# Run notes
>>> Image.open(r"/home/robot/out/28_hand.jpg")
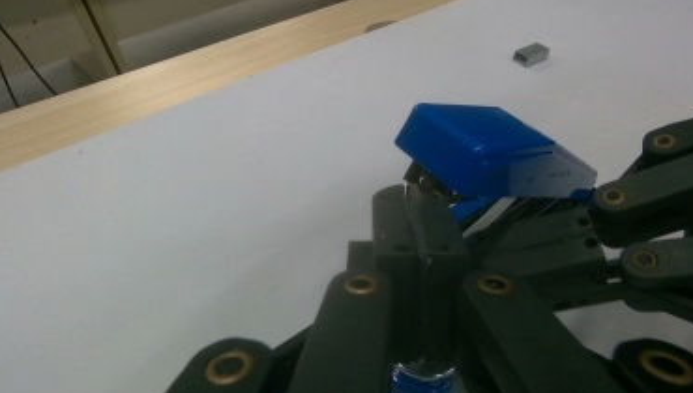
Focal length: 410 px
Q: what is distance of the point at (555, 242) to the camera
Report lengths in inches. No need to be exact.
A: Looking through the camera, the point at (555, 242) is about 4 in away.
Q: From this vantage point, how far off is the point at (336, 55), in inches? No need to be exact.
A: The point at (336, 55) appears at a camera distance of 12 in.
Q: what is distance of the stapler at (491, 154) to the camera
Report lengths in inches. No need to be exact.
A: From the viewpoint of this photo, the stapler at (491, 154) is 3 in away.
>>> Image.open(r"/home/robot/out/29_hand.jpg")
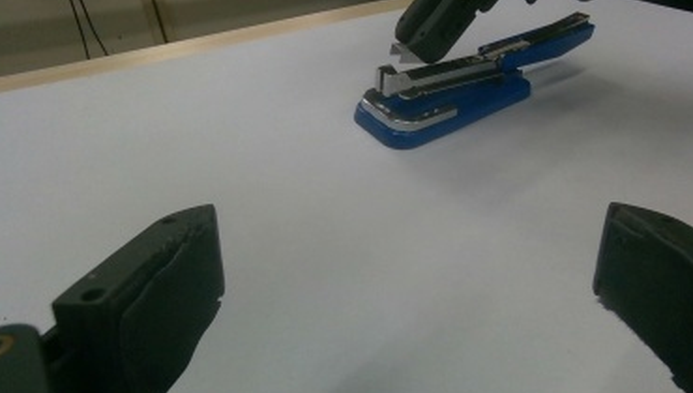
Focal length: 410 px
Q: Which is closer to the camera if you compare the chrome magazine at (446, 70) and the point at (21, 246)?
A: Looking at the chrome magazine at (446, 70) and the point at (21, 246), the camera sits closer to the point at (21, 246).
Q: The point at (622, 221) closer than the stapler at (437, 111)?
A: Yep.
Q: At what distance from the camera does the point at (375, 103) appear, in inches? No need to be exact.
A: The range from the camera to the point at (375, 103) is 10 in.
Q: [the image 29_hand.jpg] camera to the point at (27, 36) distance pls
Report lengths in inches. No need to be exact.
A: The distance between the lens and the point at (27, 36) is 44 in.
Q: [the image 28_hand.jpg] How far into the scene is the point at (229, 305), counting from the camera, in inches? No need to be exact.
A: The point at (229, 305) appears at a camera distance of 6 in.
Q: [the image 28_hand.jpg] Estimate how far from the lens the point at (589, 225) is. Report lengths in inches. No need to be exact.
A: The picture puts the point at (589, 225) at a depth of 4 in.
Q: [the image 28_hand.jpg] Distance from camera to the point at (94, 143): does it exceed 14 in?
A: Nope.
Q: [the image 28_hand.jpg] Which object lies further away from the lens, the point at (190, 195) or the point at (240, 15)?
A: Of the point at (190, 195) and the point at (240, 15), the camera is farther from the point at (240, 15).
